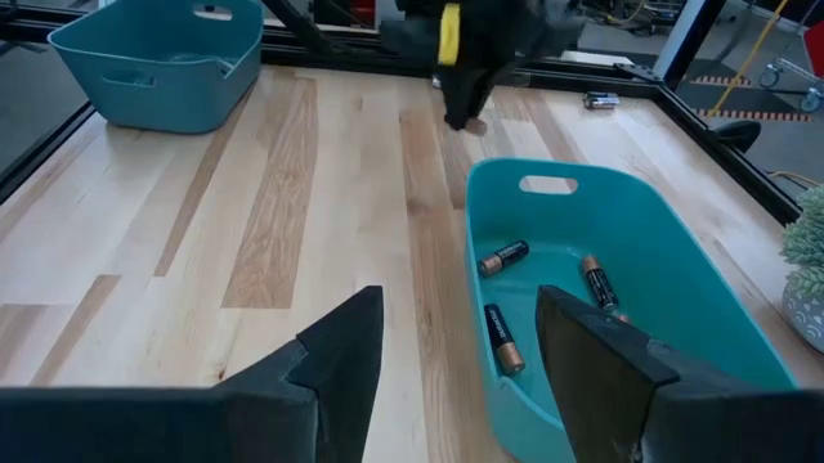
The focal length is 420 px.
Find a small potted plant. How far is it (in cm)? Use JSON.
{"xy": [802, 252], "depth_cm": 29.6}
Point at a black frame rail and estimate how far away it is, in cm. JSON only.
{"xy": [554, 75], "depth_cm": 62.4}
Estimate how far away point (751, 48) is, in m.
3.633
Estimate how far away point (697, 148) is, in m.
0.545
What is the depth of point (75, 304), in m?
0.269
